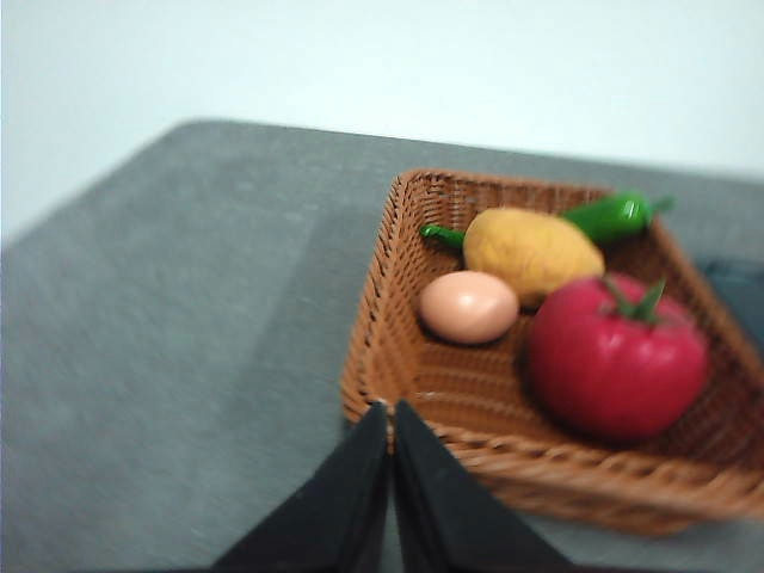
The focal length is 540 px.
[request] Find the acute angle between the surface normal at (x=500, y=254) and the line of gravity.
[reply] 64 degrees
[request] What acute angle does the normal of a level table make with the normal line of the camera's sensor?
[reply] 58 degrees
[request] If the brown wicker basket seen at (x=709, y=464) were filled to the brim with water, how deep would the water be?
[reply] 0.053m
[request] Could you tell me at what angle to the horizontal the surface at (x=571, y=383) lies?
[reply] 89 degrees
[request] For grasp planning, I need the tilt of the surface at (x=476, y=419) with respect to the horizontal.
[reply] 2 degrees
